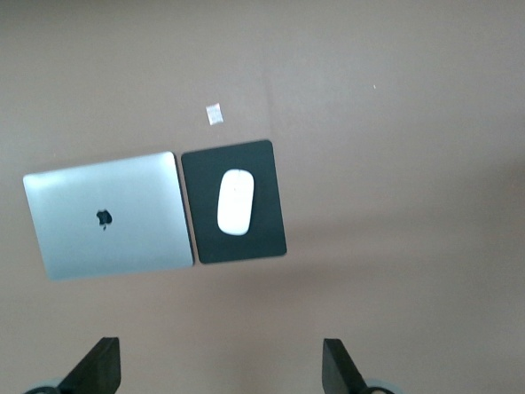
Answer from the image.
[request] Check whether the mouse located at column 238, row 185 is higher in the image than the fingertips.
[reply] Yes.
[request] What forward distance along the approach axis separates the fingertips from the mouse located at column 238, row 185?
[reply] 442 mm or so.
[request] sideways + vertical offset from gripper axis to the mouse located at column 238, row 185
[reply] Move 1 mm left and 77 mm up.
